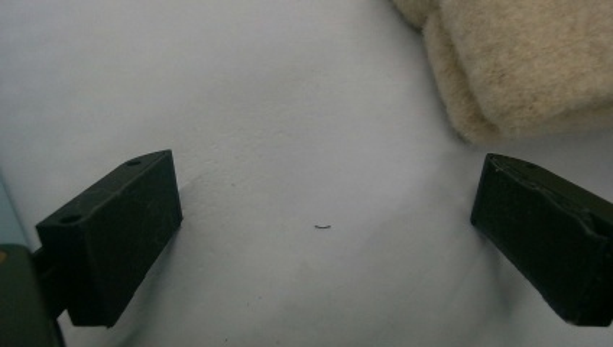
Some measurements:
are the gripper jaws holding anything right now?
no, nothing between them
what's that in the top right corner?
folded beige fuzzy fabric
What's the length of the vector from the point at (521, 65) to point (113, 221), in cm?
10.3
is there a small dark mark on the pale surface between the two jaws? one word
Yes
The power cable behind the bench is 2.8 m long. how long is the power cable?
The power cable is 2.8 m long.
